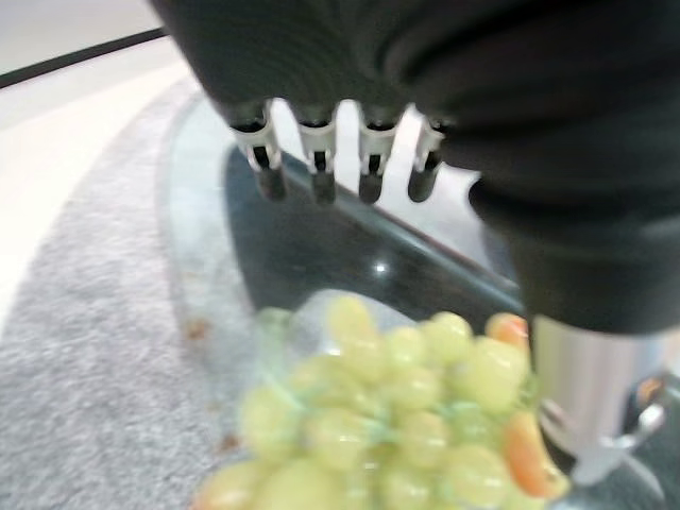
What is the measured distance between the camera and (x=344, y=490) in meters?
0.101

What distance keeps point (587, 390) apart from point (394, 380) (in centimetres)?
7.1

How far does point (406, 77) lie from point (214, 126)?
13.74 inches

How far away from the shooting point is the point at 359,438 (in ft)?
0.357

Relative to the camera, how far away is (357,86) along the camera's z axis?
80 millimetres

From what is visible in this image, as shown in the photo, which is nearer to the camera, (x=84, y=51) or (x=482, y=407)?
(x=482, y=407)

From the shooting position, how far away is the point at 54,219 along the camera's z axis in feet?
2.306

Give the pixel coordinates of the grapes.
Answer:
(394,415)

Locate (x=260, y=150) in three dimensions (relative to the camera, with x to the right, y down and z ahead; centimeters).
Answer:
(-3.3, -4.6, 12.5)

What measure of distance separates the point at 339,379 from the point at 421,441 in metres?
0.034

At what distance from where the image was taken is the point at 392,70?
0.061m

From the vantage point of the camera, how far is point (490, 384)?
13.8 cm

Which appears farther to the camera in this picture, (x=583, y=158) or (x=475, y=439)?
(x=475, y=439)

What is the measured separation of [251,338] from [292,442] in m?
0.123

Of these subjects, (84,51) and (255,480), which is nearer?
(255,480)

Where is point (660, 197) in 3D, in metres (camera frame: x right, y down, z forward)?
(0.040, -0.010, 0.043)

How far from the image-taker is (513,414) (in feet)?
0.429

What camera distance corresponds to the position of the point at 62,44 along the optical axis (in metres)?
1.005
